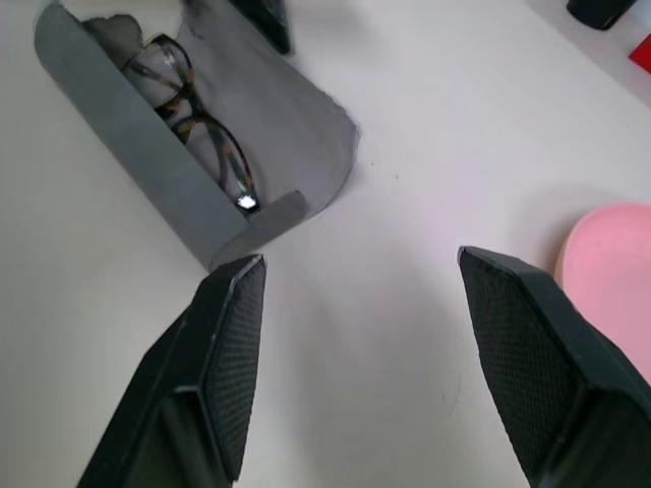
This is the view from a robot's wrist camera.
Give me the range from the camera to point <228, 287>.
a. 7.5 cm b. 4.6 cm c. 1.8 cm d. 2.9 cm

a

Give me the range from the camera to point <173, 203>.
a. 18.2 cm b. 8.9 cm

a

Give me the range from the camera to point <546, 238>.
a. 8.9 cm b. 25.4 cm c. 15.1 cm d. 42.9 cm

b

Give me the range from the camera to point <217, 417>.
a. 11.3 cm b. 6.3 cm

b

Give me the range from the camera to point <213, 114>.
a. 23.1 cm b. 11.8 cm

a

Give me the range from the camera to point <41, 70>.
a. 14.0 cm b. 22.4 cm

b

